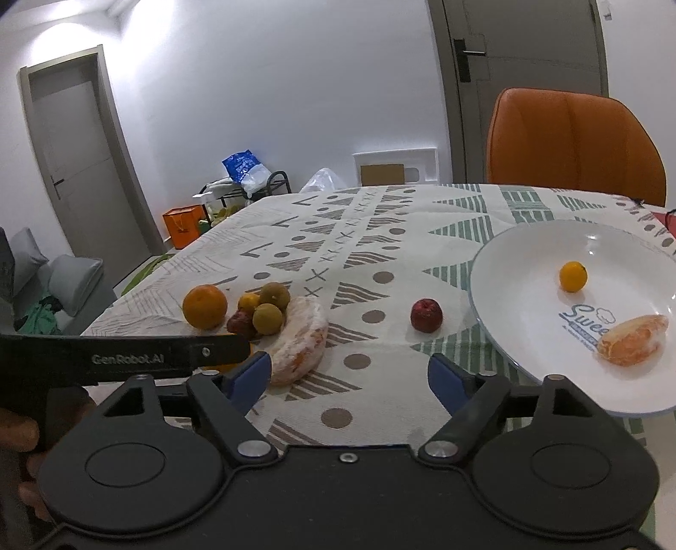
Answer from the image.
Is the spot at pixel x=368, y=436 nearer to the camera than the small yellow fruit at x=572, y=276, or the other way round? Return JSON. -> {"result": "spot at pixel x=368, y=436"}
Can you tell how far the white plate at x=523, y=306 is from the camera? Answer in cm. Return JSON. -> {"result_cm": 21.1}
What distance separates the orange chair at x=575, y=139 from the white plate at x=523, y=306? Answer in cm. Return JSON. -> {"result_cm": 62.2}
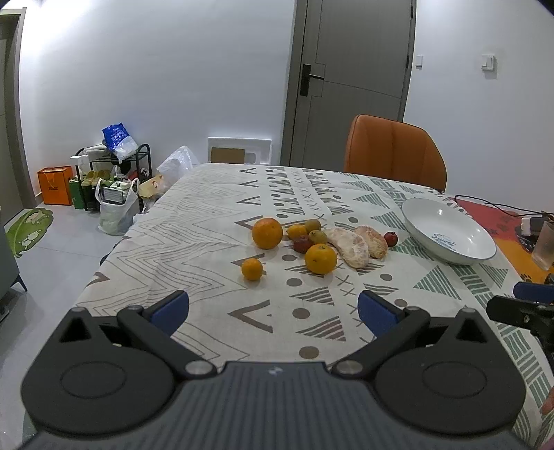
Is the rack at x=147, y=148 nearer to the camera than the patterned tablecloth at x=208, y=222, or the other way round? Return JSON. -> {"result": "patterned tablecloth"}
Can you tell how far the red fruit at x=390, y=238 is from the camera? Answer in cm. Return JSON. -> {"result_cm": 37.7}
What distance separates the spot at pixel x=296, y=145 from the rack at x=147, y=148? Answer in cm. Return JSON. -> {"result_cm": 112.3}
